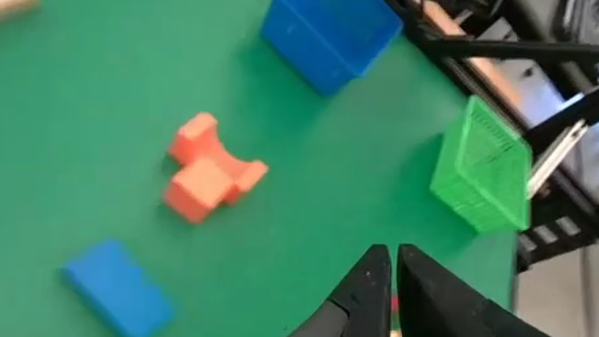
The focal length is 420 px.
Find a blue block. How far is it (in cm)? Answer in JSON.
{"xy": [107, 278], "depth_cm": 22.7}
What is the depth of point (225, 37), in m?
0.384
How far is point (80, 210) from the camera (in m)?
0.251
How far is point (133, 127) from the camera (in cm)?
29.4
